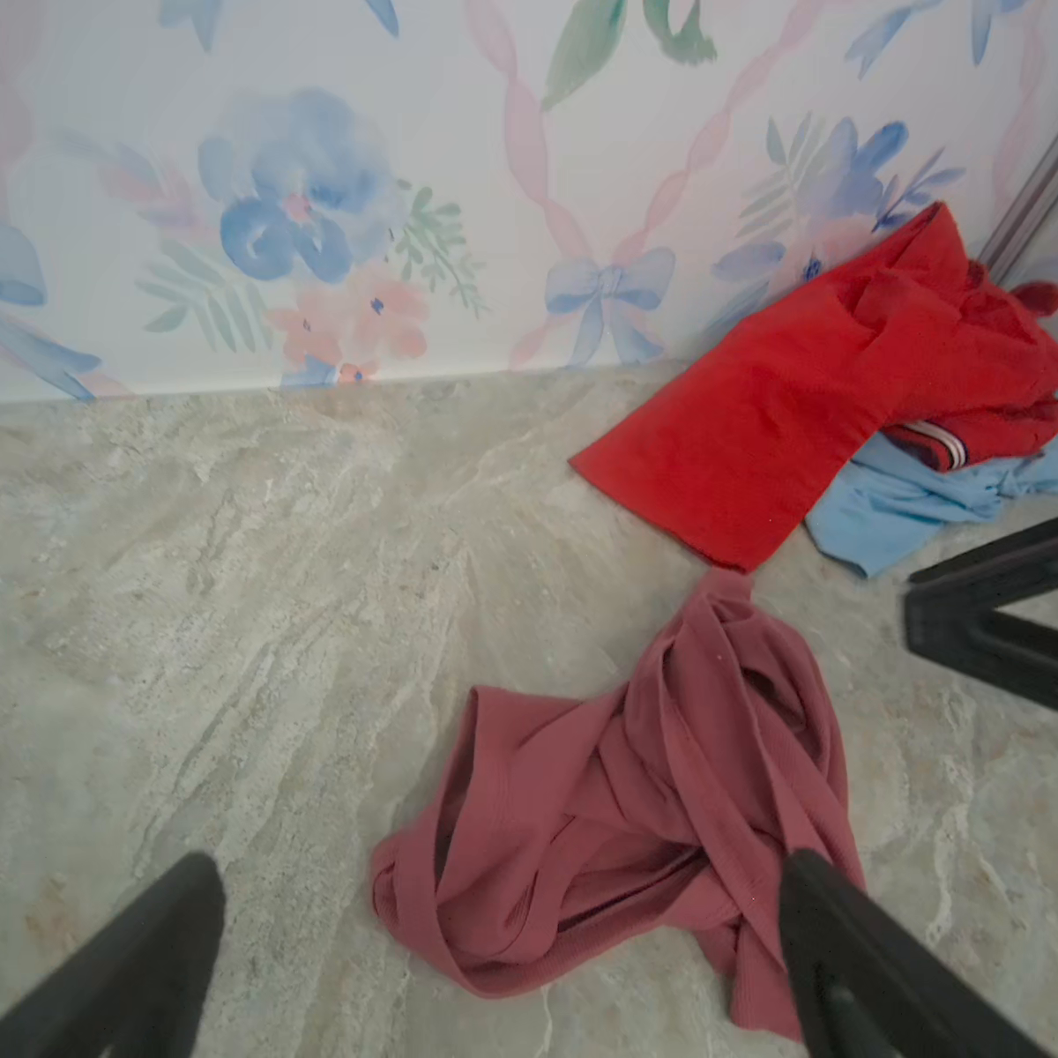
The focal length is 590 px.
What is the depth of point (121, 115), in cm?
41.6
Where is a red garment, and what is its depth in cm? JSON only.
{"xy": [899, 339], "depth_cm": 51.9}
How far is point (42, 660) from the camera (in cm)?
35.9
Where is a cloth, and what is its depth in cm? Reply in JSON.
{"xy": [617, 813], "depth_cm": 33.0}
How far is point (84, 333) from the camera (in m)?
0.50
